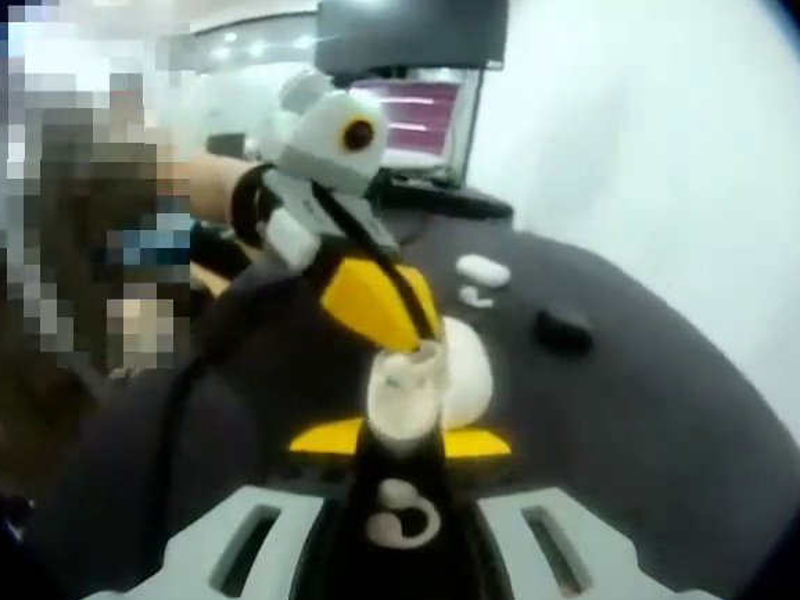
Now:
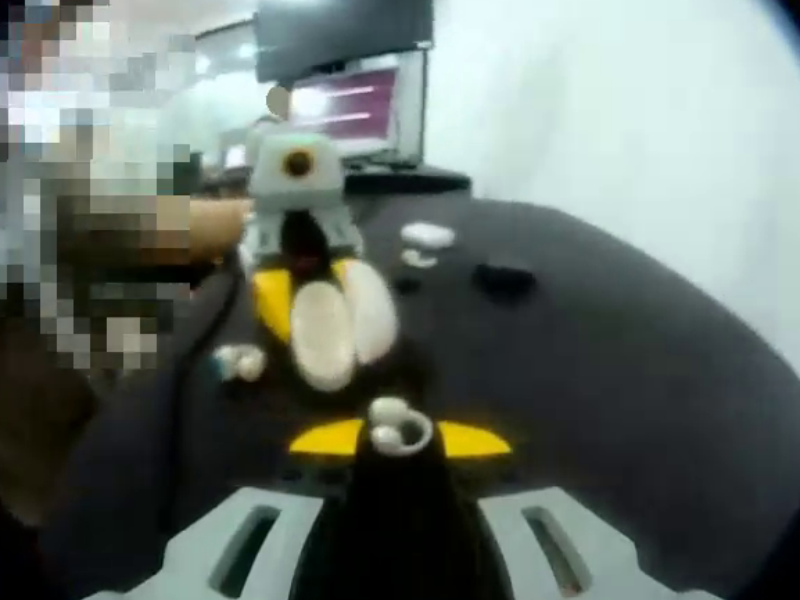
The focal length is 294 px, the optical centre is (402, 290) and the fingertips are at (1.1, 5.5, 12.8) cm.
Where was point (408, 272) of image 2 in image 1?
[464, 310]
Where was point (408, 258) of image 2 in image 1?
[466, 296]
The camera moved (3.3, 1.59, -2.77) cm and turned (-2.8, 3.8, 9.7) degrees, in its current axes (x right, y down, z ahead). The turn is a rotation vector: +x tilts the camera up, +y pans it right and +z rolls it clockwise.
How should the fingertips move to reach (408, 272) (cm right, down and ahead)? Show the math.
Match in image 1: (464, 310)
Lens distortion: small
Corrected for the turn = (464, 310) rotated by (2.8, -3.8, -9.7) degrees = (445, 287)
Disparity in x = 445 - 408 = 37 px
Pixels from centre = 445 - 402 = 43 px
Depth = (focal length * move right - pixels from centre * move ahead) / disparity = (294 * 3.3 - 43 * (-2.77)) / 37 = (970.2 - (-119.11)) / 37 = 1089.31 / 37 = 29.4 cm
Right of the camera = (x - centre x) * depth / focal length = (408 - 402) * 29.4 / 294 = 0.6 cm
Down from the camera = (y - centre y) * depth / focal length = (272 - 290) * 29.4 / 294 = -1.8 cm
Offset = (right, down, depth) - fingertips = (0.6, -1.8, 29.4) - (1.1, 5.5, 12.8) = (-0.5, -7.3, 16.6) cm
Between the fingers? no
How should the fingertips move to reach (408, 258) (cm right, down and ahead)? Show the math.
Match in image 1: (466, 296)
Lens distortion: small
Corrected for the turn = (466, 296) rotated by (2.8, -3.8, -9.7) degrees = (445, 273)
Disparity in x = 445 - 408 = 37 px
Pixels from centre = 445 - 402 = 43 px
Depth = (focal length * move right - pixels from centre * move ahead) / disparity = (294 * 3.3 - 43 * (-2.77)) / 37 = (970.2 - (-119.11)) / 37 = 1089.31 / 37 = 29.4 cm
Right of the camera = (x - centre x) * depth / focal length = (408 - 402) * 29.4 / 294 = 0.6 cm
Down from the camera = (y - centre y) * depth / focal length = (258 - 290) * 29.4 / 294 = -3.2 cm
Offset = (right, down, depth) - fingertips = (0.6, -3.2, 29.4) - (1.1, 5.5, 12.8) = (-0.5, -8.7, 16.6) cm
Between the fingers? no
